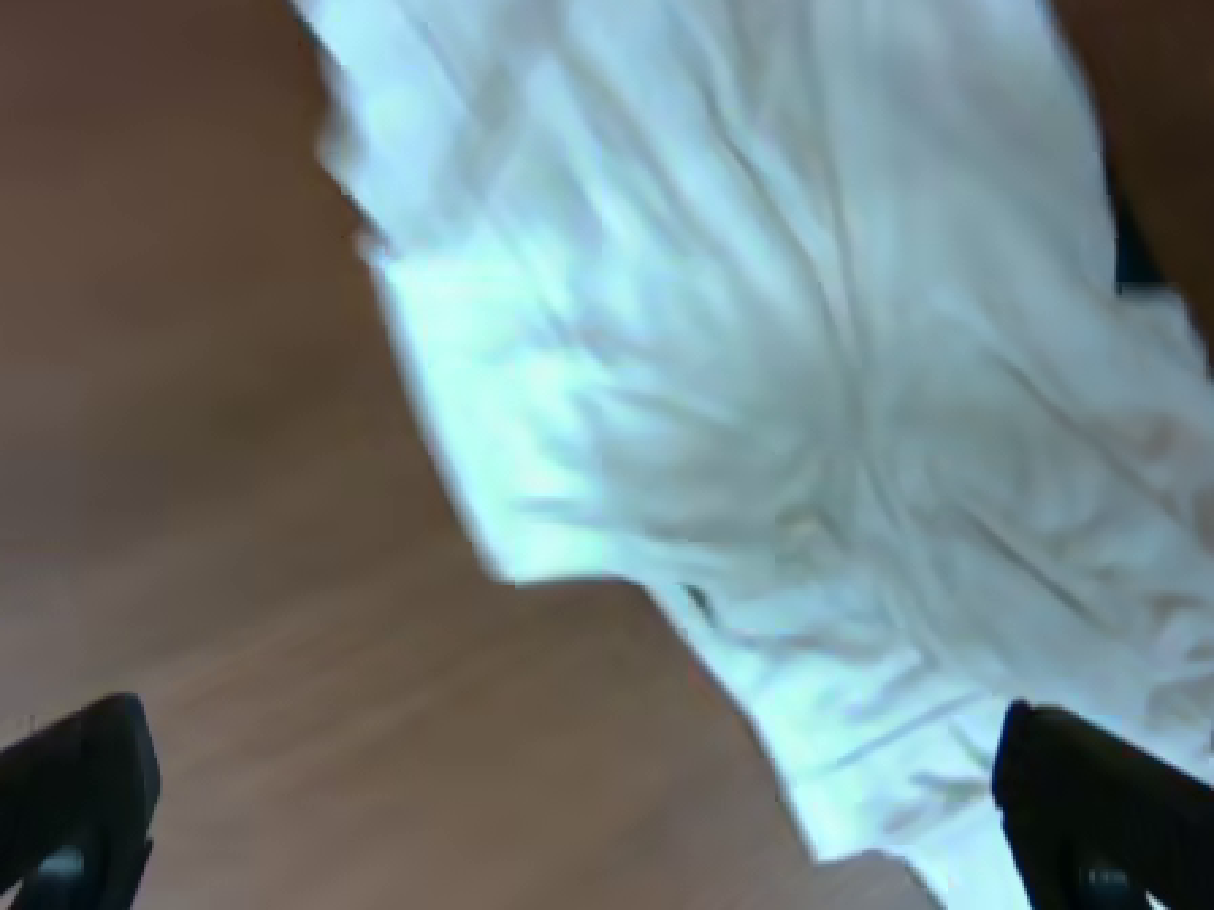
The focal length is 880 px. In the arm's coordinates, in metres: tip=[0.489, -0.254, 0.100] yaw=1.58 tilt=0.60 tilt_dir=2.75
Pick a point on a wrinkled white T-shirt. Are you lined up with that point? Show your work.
Wrinkled white T-shirt: pixel (819, 396)
Spot straight below the gripper: (472, 631)
Error right in the picture ≈ 0.086 m
Error up in the picture ≈ 0.056 m
Picture right, in the arm's axes = (cos(yaw), sin(yaw)) = (cos(1.58), sin(1.58)) = (-0.009, 1.000)
Picture up, in the arm's axes = (-sin(yaw), cos(yaw)) = (-1.000, -0.009)
Move = error right × picture right + error up × picture up = 0.086 × (-0.009, 1.000) + 0.056 × (-1.000, -0.009) = (-0.057, 0.085) m
New position = tip + move = (0.489, -0.254) + (-0.057, 0.085) = (0.432, -0.169) m
Length of the move = √((-0.057)² + 0.085²) = 0.102 m
Lined up (within 0.02 m)? 0.102 ≥ 0.02, so no
